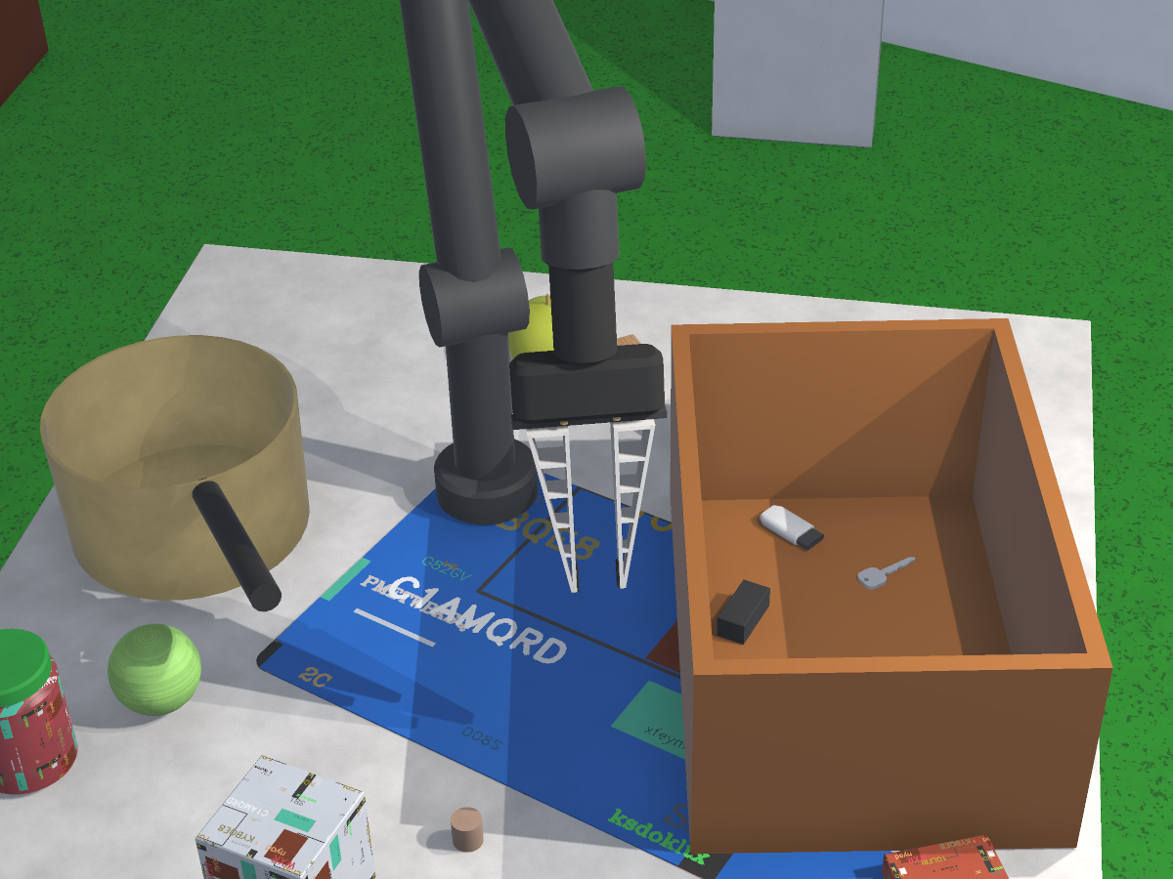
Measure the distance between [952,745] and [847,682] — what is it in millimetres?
93

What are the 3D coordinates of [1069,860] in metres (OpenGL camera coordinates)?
(0.324, -0.283, -1.324)

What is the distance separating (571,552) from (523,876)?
221 millimetres

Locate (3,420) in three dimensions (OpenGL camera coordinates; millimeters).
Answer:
(-897, 29, -3041)

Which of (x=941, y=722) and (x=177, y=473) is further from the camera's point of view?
(x=177, y=473)

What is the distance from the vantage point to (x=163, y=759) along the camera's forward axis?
141.3 cm

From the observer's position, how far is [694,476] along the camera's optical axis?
1.38m

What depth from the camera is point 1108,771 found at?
7.983 ft

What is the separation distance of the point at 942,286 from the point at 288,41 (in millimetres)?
1516

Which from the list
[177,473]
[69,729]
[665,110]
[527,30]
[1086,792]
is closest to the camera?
[527,30]

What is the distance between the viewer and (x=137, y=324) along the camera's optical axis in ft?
10.62

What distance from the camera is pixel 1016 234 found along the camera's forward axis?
3.39 meters

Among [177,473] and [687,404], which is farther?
[177,473]

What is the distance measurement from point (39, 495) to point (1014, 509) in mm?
1826

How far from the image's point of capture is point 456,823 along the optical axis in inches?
52.46

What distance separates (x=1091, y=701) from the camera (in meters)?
1.24

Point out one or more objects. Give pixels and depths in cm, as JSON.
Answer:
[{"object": "cylinder", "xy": [466, 829], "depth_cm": 132.8}, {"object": "key", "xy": [878, 575], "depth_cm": 153.9}]

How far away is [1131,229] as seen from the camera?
3.40 m
